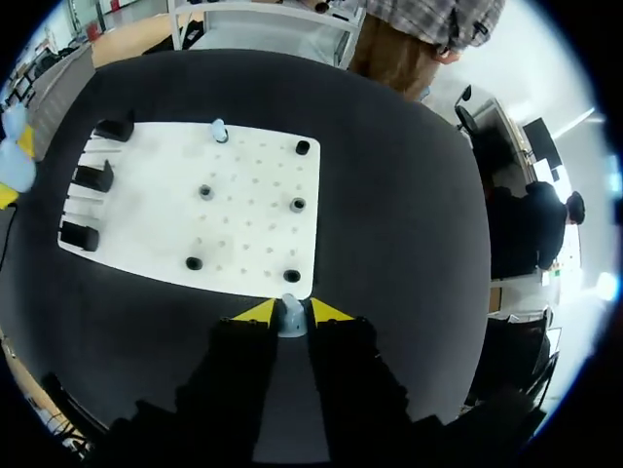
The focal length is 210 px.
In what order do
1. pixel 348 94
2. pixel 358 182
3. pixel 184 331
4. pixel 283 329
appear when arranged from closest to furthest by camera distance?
pixel 283 329 < pixel 184 331 < pixel 358 182 < pixel 348 94

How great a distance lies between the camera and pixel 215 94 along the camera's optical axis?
0.197m

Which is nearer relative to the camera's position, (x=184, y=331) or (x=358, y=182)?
(x=184, y=331)

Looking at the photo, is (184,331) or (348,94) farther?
(348,94)

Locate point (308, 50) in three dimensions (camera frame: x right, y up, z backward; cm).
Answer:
(6.2, 130.7, -109.8)

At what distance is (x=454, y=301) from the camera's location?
22.3 centimetres

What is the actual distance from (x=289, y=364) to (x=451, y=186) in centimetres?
34.1

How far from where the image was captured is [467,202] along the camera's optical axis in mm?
277

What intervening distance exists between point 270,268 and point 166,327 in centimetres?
11.1

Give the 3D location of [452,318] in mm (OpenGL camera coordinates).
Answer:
(221, -132, -217)

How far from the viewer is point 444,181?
0.867 feet

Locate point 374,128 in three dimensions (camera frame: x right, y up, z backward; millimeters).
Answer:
(101, 135, -244)

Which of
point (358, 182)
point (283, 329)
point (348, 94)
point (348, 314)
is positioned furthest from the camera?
point (348, 94)

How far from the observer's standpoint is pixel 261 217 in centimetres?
17.6

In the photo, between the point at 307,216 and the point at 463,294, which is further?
the point at 463,294

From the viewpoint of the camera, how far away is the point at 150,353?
12.7cm

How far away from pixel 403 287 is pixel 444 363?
6.65 inches

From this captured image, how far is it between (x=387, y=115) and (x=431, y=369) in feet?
1.246

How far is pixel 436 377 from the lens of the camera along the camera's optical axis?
0.192m

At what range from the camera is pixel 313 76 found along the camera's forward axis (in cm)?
24.2

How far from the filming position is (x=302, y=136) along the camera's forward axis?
0.203 m

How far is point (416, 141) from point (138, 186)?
1.207 feet

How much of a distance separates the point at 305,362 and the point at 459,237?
28.2 centimetres
